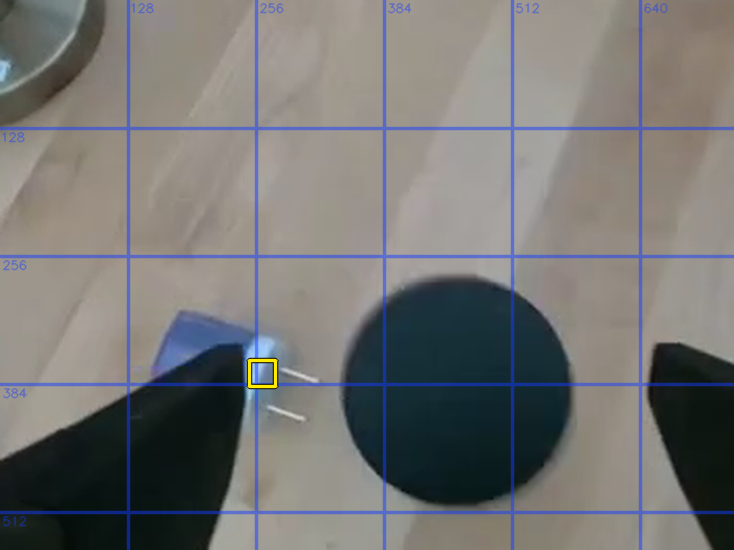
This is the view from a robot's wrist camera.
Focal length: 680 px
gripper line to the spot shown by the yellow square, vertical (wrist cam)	down: 5.3 centimeters
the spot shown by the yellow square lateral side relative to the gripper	left
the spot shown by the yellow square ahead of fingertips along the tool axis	8.9 centimeters
